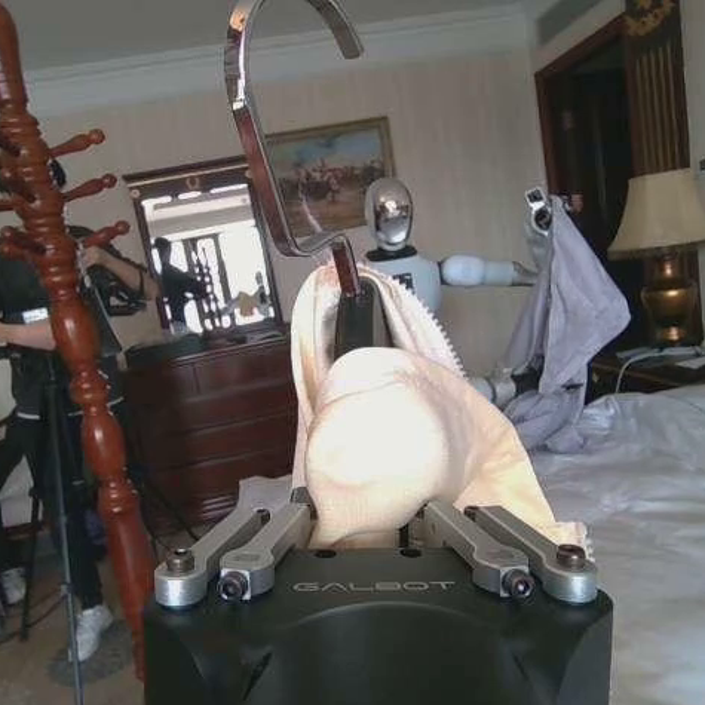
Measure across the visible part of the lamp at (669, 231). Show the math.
Real span ≈ 59.7 cm
Opposite edges: (645, 311), (689, 169)
Span in pixels = √((689 − 645)² + (311 − 169)²) = 149 px
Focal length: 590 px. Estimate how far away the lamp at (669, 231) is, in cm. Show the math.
Distance = focal length × real span / span in pixels = 590 × 59.7 / 149 = 236.4 cm
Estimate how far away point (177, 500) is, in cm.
314.9
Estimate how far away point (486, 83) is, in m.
3.560
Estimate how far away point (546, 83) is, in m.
3.474
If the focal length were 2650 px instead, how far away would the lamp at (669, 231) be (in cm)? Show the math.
Distance = focal length × real span / span in pixels = 2650 × 59.7 / 149 = 1061.8 cm
